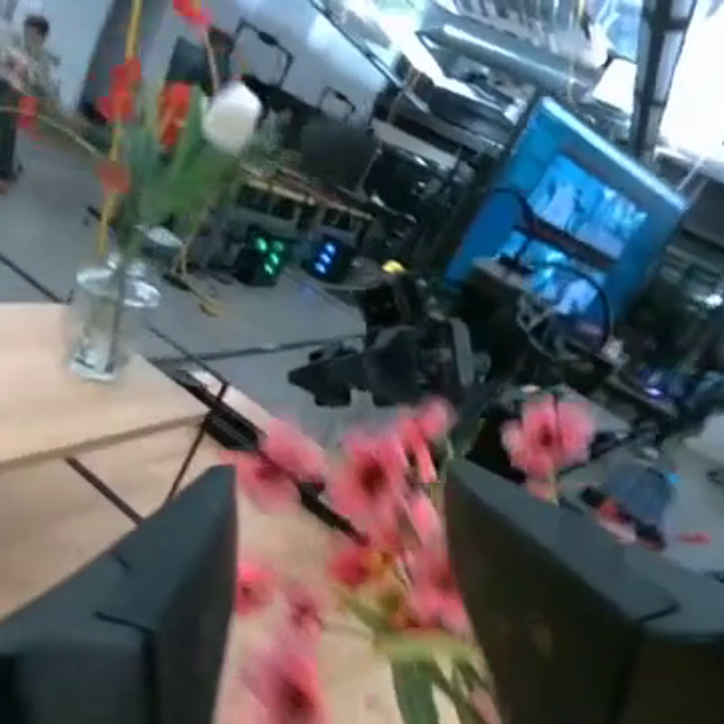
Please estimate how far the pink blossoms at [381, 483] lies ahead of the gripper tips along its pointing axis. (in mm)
Approx. 90 millimetres.
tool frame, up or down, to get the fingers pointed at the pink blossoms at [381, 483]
Down.
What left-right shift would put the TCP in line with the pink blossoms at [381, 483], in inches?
0.9 inches right.
